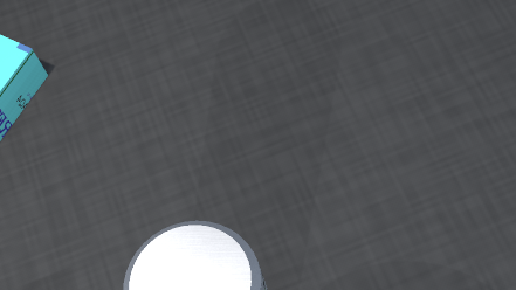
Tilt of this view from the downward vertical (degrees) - 30 degrees
